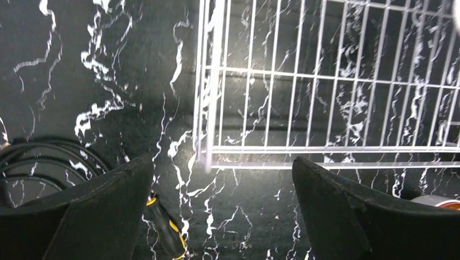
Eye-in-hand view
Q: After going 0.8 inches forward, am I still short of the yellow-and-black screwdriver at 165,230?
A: no
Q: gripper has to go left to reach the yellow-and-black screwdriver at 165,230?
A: yes
